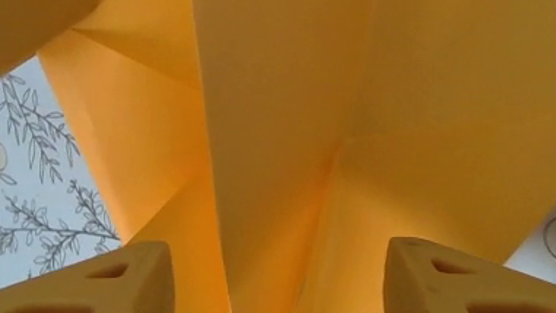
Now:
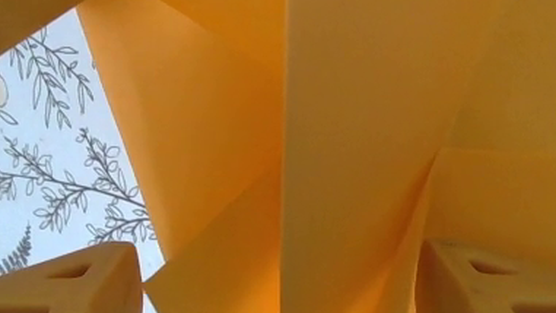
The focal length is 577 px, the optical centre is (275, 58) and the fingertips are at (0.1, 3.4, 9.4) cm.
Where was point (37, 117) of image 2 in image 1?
[33, 176]
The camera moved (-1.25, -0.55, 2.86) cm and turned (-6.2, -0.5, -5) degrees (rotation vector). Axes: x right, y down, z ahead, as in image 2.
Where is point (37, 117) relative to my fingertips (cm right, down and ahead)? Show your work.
In image 1: (33, 176)
Lens distortion: small
Corrected for the turn = (33, 176) rotated by (6.2, 0.5, 5) degrees = (36, 91)
Parallax in y = 91 - 117 = -26 px
Pixels from centre = 91 - 58 = 33 px
Depth = (focal length · move down - pixels from centre · move ahead) / parallax = (577 · (-0.55) - 33 · 2.86) / (-26) = (-317.35 - 94.38) / (-26) = -411.73 / (-26) = 15.8 cm
Right of the camera = (x - centre x) · depth / focal length = (37 - 275) · 15.8 / 577 = -6.5 cm
Down from the camera = (y - centre y) · depth / focal length = (117 - 58) · 15.8 / 577 = 1.6 cm
From the fingertips = (right, down, depth) - fingertips = (-6.5, 1.6, 15.8) - (0.1, 3.4, 9.4) = (-6.6, -1.8, 6.4) cm
Would closing now pinch that exact spot? no
